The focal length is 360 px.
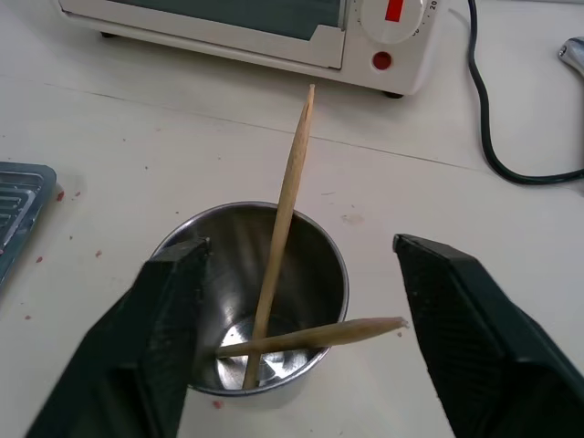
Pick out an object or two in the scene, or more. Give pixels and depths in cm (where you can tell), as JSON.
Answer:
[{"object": "cup", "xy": [314, 265]}, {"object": "oven", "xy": [275, 33], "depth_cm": 29.2}, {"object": "tray", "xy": [15, 204], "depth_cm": 22.9}]

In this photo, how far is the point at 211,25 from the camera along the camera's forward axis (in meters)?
0.305

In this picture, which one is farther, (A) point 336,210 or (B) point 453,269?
(A) point 336,210

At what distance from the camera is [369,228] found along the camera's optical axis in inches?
9.23

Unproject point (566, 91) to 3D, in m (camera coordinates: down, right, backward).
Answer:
(-0.112, 0.248, -0.318)

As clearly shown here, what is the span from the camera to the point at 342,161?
276mm

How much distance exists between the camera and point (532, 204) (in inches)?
9.46

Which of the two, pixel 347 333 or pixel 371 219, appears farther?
pixel 371 219

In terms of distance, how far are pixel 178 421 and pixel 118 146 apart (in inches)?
10.46

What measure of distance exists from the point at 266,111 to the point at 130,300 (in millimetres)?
271

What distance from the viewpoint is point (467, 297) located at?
0.068 metres

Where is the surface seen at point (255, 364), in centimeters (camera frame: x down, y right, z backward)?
(6.0, -1.3, -14.9)

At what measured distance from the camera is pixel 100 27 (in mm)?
329

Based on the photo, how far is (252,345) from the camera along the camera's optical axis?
14.6cm

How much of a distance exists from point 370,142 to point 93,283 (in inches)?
8.63

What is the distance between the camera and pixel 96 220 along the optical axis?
24.5 cm

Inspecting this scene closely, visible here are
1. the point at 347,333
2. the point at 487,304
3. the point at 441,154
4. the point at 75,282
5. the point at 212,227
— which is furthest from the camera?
the point at 441,154
